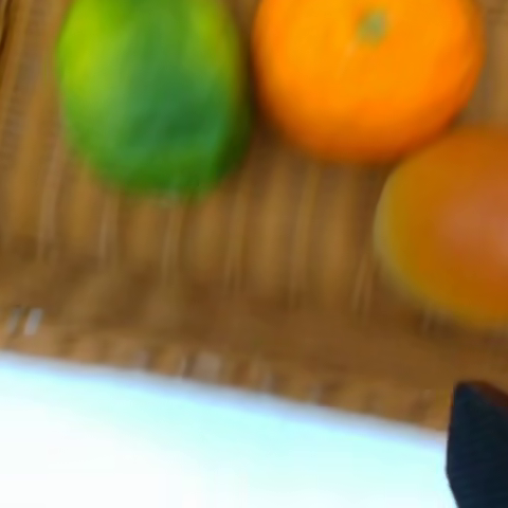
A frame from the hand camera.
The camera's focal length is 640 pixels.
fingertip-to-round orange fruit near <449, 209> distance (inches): 5.2
